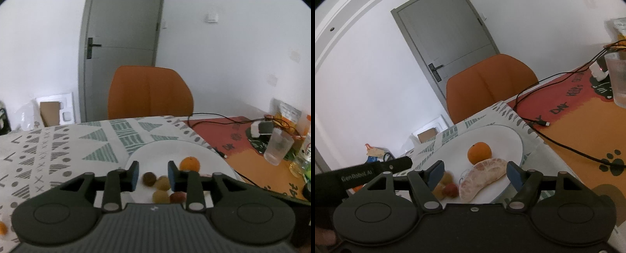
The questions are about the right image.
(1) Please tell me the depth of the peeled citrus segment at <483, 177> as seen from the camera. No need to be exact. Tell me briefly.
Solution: The peeled citrus segment at <483, 177> has a depth from the camera of 21 centimeters.
